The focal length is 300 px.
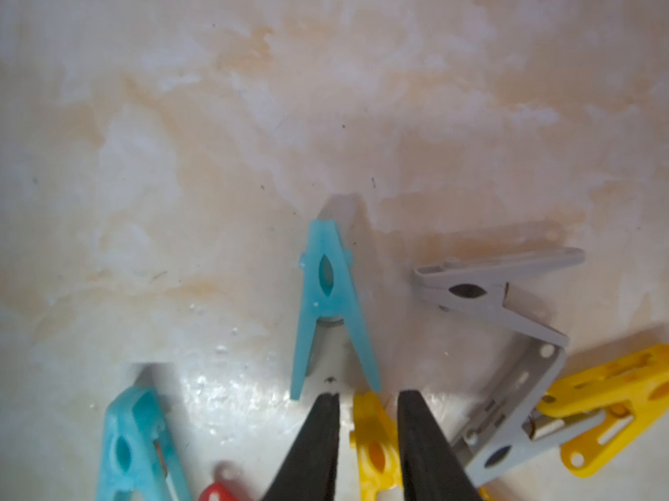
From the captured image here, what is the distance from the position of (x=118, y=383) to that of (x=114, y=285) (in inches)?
1.28

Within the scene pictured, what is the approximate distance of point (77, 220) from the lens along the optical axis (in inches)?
4.15

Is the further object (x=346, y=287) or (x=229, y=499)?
(x=229, y=499)

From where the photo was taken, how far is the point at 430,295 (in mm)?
93

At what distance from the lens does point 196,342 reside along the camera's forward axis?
0.110 metres

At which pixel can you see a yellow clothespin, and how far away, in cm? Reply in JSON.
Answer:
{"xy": [372, 441], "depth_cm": 10.1}

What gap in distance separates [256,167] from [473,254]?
0.079 m

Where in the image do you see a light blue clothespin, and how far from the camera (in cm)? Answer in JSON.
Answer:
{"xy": [332, 307], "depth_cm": 9.5}

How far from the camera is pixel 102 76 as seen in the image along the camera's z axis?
10.0cm

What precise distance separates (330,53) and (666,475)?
7.83 inches

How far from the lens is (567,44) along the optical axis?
0.092 m

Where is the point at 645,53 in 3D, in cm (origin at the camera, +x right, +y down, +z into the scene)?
(10.5, -6.2, 9.1)

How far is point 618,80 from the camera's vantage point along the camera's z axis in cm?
9.3

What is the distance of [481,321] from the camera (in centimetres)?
10.6

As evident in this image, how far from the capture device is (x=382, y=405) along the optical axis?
0.363ft

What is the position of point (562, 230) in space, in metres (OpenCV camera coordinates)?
(0.081, -0.007, 0.100)

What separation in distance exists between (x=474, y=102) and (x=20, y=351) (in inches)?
6.72
